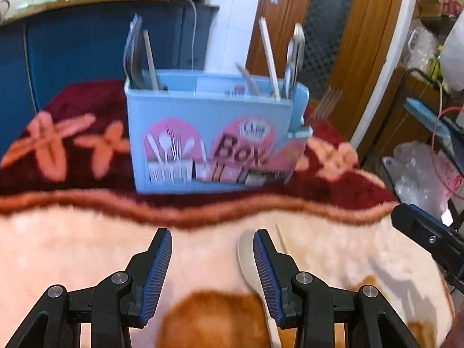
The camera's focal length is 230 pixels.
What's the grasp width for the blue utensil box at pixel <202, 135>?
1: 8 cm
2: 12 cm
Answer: 2
